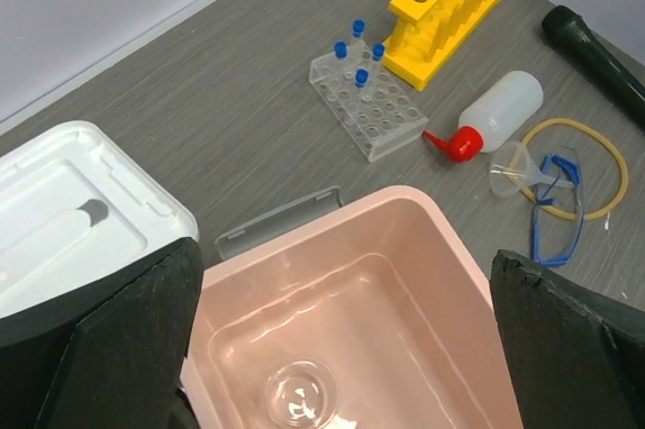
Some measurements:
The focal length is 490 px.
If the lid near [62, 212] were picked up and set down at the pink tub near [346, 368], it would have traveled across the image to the right.
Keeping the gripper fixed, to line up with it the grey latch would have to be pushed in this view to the right.
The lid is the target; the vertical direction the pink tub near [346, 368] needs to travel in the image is up.
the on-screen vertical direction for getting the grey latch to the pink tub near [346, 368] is down
